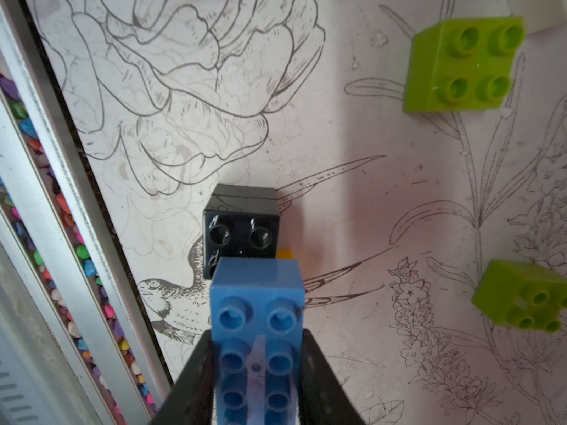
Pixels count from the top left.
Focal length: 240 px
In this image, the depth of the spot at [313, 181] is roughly 0.13 metres.
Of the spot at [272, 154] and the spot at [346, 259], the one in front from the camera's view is the spot at [272, 154].
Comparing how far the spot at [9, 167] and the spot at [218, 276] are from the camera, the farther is the spot at [9, 167].
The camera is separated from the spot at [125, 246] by 0.13 metres.
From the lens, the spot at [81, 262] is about 0.14 metres away.
